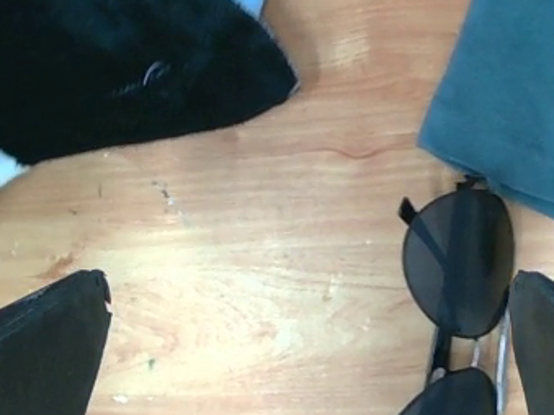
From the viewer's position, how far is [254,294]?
326 mm

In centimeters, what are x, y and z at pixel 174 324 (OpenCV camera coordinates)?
(-4.8, 5.5, 34.0)

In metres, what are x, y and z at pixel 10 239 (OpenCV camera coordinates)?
(-0.132, 0.016, 0.363)

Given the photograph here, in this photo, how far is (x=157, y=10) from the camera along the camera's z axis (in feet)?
0.90

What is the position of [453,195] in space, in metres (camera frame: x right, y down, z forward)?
(0.069, -0.005, 0.269)

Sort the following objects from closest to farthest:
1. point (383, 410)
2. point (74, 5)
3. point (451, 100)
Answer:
point (74, 5) → point (451, 100) → point (383, 410)

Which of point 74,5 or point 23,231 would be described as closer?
point 74,5

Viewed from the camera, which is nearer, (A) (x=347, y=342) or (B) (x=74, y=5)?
(B) (x=74, y=5)

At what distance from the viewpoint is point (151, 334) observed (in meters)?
0.34

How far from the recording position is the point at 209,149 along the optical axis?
326 millimetres

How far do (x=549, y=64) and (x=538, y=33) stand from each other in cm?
1.3

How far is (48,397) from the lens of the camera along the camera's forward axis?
125 millimetres

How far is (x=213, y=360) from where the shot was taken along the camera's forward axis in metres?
0.34

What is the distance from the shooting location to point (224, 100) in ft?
0.96

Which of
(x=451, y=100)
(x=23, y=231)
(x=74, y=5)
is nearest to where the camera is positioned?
(x=74, y=5)

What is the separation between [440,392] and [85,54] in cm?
19.2

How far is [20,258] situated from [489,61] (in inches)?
9.65

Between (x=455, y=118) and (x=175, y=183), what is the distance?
0.433ft

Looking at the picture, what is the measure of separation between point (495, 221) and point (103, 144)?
169mm

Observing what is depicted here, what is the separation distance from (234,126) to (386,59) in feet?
0.24

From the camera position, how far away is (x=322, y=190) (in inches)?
12.26

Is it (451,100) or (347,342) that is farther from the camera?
(347,342)

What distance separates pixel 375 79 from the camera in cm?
30.0
